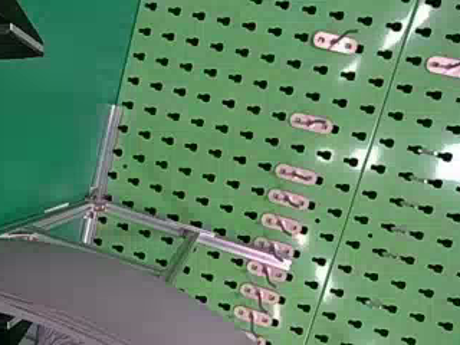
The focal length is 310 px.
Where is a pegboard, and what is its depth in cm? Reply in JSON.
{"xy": [229, 69], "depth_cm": 59.0}
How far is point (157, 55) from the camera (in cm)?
61.0
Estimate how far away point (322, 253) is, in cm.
59.0
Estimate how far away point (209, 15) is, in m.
0.59
